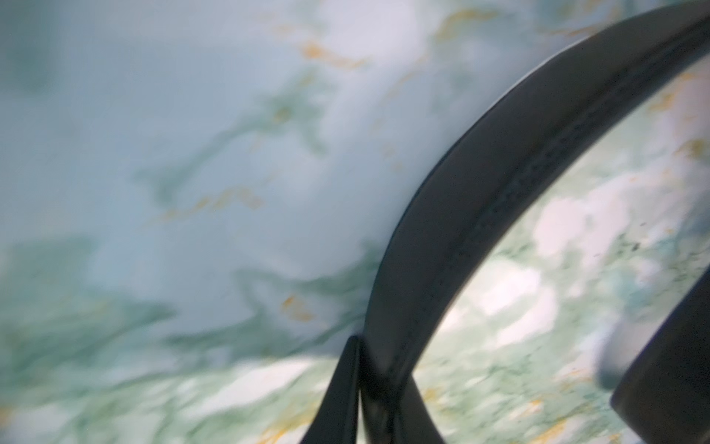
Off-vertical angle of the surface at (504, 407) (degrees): 90
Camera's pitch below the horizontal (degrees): 63
